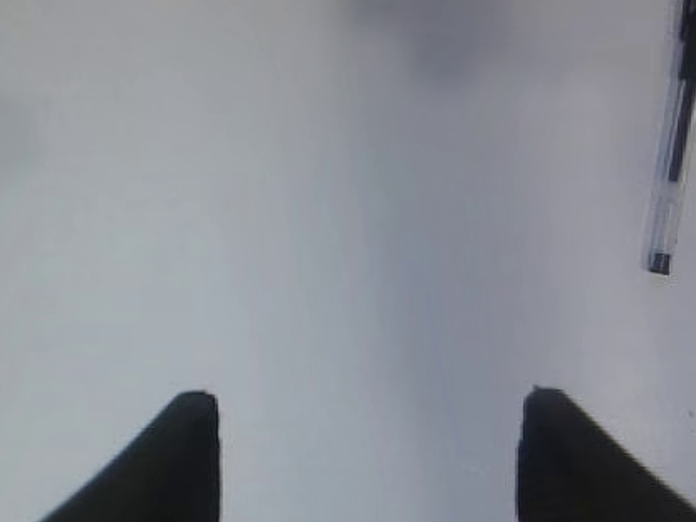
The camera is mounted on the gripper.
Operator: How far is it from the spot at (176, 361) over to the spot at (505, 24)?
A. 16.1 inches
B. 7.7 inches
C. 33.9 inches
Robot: B
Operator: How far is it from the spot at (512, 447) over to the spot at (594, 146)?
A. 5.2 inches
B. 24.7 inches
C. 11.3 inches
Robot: A
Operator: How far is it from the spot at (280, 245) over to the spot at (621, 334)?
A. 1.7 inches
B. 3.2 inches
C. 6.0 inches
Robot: C
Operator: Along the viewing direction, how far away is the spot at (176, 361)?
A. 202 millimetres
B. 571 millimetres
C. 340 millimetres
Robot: C
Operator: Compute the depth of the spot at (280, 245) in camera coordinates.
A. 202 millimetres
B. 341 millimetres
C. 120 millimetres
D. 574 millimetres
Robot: B
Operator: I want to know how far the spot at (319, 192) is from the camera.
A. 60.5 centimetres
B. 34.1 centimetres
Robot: B
